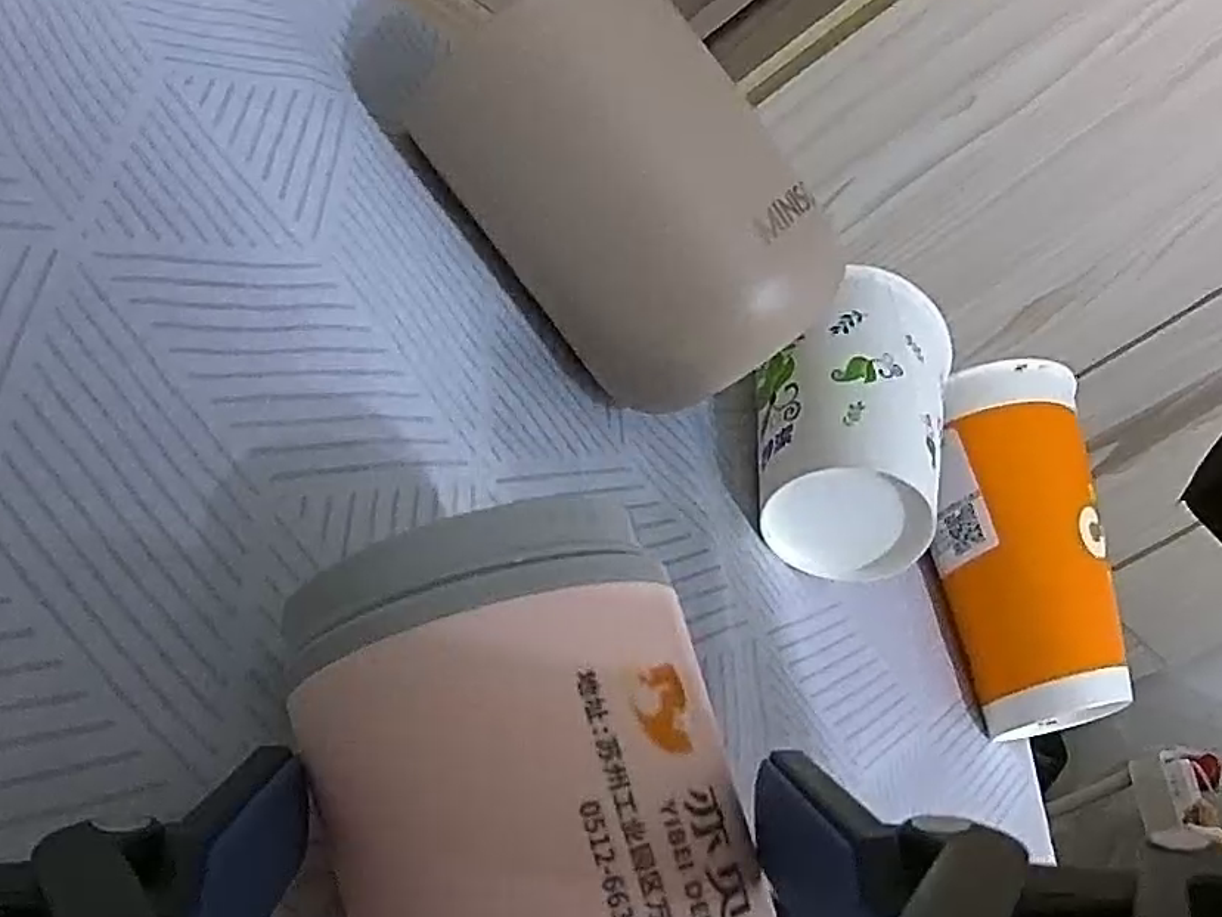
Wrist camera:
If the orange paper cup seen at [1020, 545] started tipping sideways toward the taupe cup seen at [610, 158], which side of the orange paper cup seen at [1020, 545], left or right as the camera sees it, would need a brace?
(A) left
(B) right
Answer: (A) left
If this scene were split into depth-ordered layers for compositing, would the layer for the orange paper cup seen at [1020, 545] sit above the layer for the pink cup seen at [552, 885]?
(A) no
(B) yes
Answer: (A) no
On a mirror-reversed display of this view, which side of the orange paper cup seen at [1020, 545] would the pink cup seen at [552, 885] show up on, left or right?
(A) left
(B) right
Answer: (B) right
